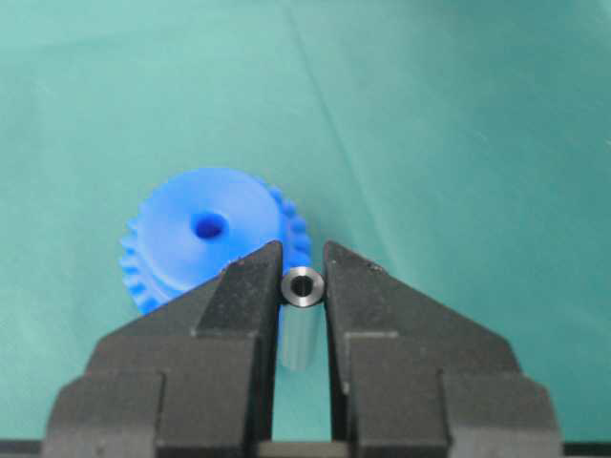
> From the camera, how far is point (340, 223)? (in m) Leave out the unit.
0.304
> Given point (470, 45) and point (366, 185), return the one farther from the camera.
point (470, 45)
> How far away does point (142, 153) sit from the point where this was shot? (in m) Leave out the unit.
0.330
> From this vantage point, how far off is point (225, 165)? (in m) Leave out the unit.
0.324
> What's the z-distance of point (76, 102) from the camera? (in m) Leave out the unit.
0.351
> Does point (28, 190) lie beyond 0.21 m of the camera?
yes
> How much is the distance from point (142, 153) to point (366, 185)? (in m) Leave out the unit.
0.120
